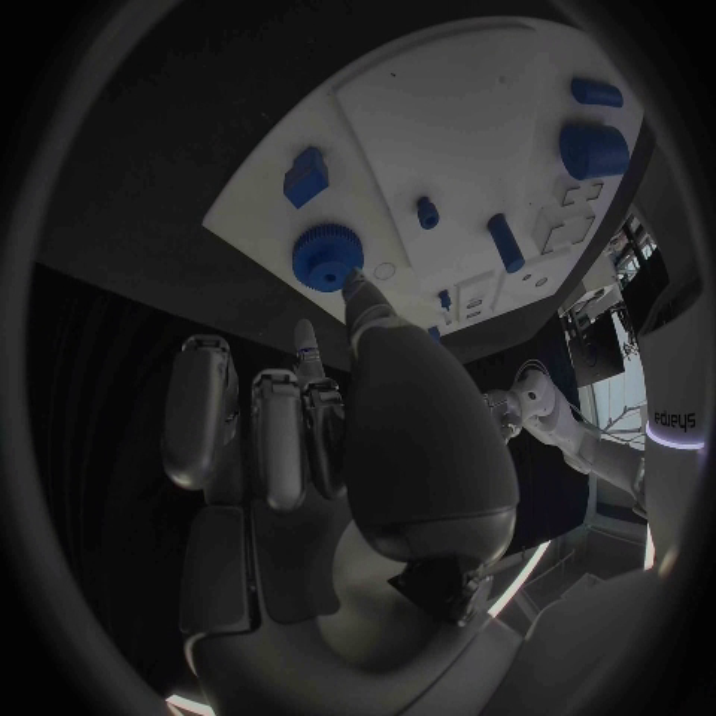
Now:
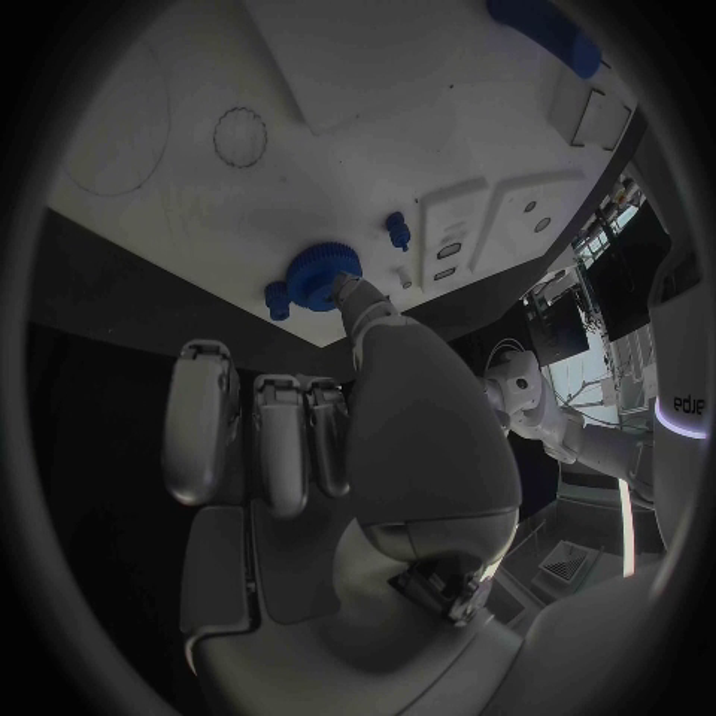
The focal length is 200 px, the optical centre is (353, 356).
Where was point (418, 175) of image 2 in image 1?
[455, 276]
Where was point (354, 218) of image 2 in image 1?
[422, 294]
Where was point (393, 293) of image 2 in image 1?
[439, 324]
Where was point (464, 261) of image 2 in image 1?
[487, 306]
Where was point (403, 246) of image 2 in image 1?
[446, 309]
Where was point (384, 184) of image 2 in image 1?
[438, 281]
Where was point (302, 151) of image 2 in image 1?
[405, 274]
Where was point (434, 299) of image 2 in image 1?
[466, 327]
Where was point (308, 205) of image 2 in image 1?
[403, 290]
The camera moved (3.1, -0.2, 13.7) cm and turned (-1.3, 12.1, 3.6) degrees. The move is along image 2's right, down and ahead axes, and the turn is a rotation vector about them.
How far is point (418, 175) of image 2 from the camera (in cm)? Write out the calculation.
In image 1: (455, 276)
Lens distortion: too large to triangulate
Depth by eye: about 9.7 cm
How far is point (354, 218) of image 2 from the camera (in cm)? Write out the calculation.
In image 1: (422, 294)
Lens distortion: too large to triangulate
Depth by eye: about 11.8 cm
